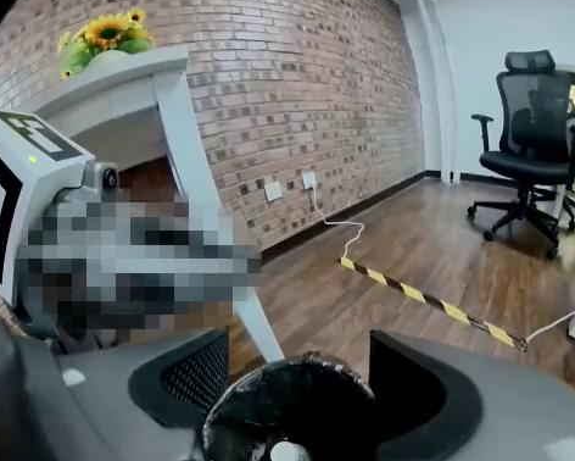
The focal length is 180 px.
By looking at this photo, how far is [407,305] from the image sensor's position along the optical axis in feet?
1.72

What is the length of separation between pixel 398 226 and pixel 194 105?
1.24 metres

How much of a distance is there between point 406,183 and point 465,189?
1.987ft

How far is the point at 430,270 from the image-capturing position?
0.63m

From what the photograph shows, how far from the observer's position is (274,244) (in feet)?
3.31

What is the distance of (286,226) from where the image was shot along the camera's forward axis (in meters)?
1.03

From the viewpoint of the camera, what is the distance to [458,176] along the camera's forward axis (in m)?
1.45

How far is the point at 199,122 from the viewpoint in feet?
2.24

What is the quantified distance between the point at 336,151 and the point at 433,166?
1.60 m

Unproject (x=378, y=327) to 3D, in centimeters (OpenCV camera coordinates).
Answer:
(28.0, 30.1, 48.8)

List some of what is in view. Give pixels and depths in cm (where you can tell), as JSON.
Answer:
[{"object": "brick wall", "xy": [278, 68], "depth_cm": 78.1}, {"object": "white paper cup", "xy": [289, 459]}]

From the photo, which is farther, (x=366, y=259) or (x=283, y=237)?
(x=283, y=237)

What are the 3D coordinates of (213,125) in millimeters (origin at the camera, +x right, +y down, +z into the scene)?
(-320, -454, 716)

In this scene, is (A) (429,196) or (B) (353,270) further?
(A) (429,196)

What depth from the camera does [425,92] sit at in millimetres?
1470

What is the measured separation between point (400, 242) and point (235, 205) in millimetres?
856

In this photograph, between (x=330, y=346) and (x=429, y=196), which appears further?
(x=429, y=196)

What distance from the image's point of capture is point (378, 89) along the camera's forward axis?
46.50 inches
